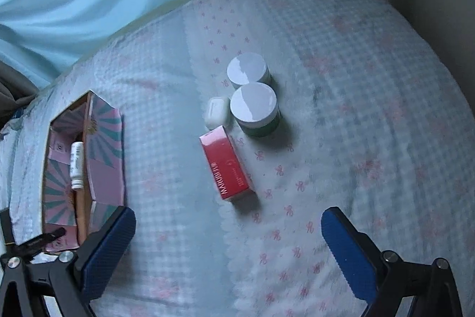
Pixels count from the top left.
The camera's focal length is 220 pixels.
Between the box @ (90, 121) and the red carton @ (231, 181), the one that comes first in depth is the red carton.
To fit around the white lid @ (253, 103), the fingers should spread 6.6 centimetres.
To fit around the red carton @ (231, 181), the fingers should spread 4.0 centimetres.
Measured in 3D, the distance from the box @ (90, 121) to the white lid @ (253, 103) is 29.9 centimetres.
